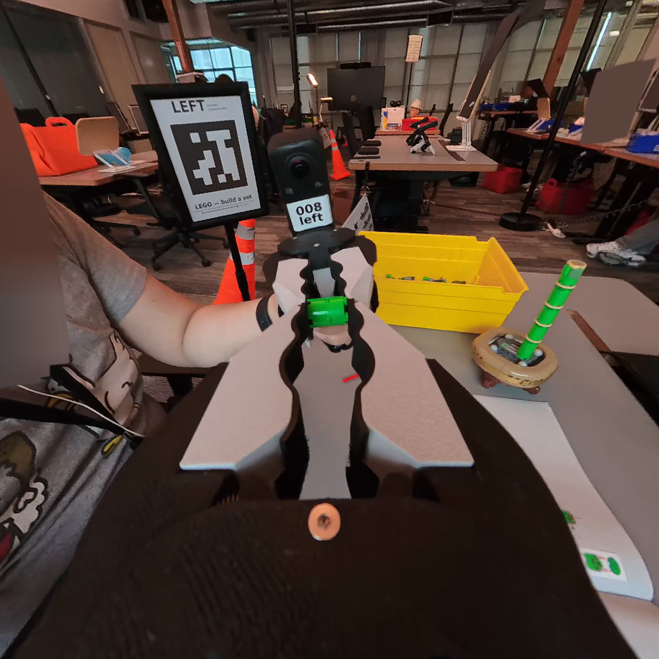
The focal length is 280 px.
Prompt: If you stretched a string from pixel <300, 241> straight to the yellow bin seen at <446, 303>, how long would it be? A rough figure will do.
Response: roughly 299 mm

Prompt: Checking: how far is pixel <633, 396> from the tan pot seen at <513, 371>? A rough figure will do.
Response: roughly 188 mm

Prompt: what's the real distance pixel <35, 534> to the green bamboo stalk seen at <547, 313>
A rough figure will do.
Response: roughly 569 mm

Prompt: depth from camera for the green bamboo stalk seen at <547, 313>
A rough figure will do.
Response: roughly 322 mm

